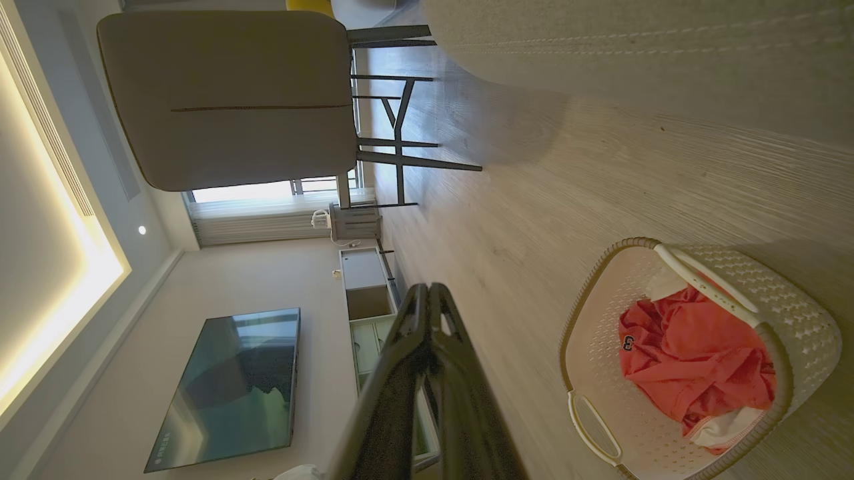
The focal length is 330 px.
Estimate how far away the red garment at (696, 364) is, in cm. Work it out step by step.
Real size ≈ 14.3 cm
Opposite edges: (674, 294), (712, 416)
Size in the image = √((712 − 674)² + (416 − 294)²) = 128 px
Distance from the camera = focal length × real size / size in the image = 330 × 14.3 / 128 = 36.9 cm
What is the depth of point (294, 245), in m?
3.444
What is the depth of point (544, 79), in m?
0.276
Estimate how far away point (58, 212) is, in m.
2.161
